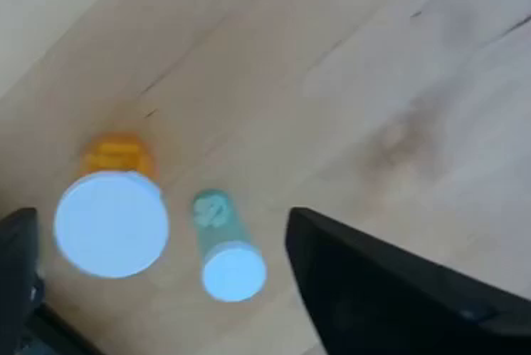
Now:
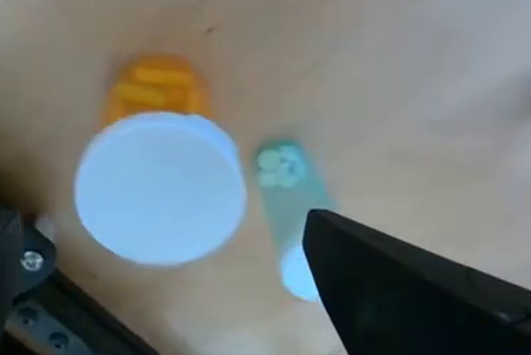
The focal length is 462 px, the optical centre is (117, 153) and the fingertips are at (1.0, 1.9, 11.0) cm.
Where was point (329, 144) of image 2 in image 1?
[245, 192]
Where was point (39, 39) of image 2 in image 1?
[29, 124]
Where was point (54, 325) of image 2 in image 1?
[45, 350]
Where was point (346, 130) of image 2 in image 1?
[256, 181]
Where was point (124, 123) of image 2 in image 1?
[85, 179]
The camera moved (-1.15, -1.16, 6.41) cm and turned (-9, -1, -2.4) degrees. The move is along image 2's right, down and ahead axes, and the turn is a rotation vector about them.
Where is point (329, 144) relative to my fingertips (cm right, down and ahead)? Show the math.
In image 1: (245, 192)
Lens distortion: small
With the camera's turn undone = (245, 192) rotated by (9, 1, 2.4) degrees = (253, 125)
Disparity in x = 253 - 329 = -76 px
Pixels from centre = 253 - 117 = 136 px
Depth = (focal length * move right - pixels from centre * move ahead) / disparity = (462 * (-1.15) - 136 * 6.41) / (-76) = (-531.3 - 871.76) / (-76) = -1403.06 / (-76) = 18.5 cm
Right of the camera = (x - centre x) * depth / focal length = (329 - 117) * 18.5 / 462 = 8.5 cm
Down from the camera = (y - centre y) * depth / focal length = (144 - 153) * 18.5 / 462 = -0.4 cm
From the fingertips = (right, down, depth) - fingertips = (8.5, -0.4, 18.5) - (1.0, 1.9, 11.0) = (7.5, -2.3, 7.5) cm
Between the fingers? no
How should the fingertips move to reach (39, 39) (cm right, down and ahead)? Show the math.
In image 1: (29, 124)
Lens distortion: small
With the camera's turn undone = (29, 124) rotated by (9, 1, 2.4) degrees = (38, 46)
Disparity in y = 46 - 39 = 7 px, too small to triangulate
Depth by eye ≈ 17.2 cm
Right of the camera = (x - centre x) * depth / focal length = (39 - 117) * 17.2 / 462 = -2.9 cm
Down from the camera = (y - centre y) * depth / focal length = (39 - 153) * 17.2 / 462 = -4.2 cm
From the fingertips = (right, down, depth) - fingertips = (-2.9, -4.2, 17.2) - (1.0, 1.9, 11.0) = (-3.9, -6.1, 6.2) cm
Between the fingers? no
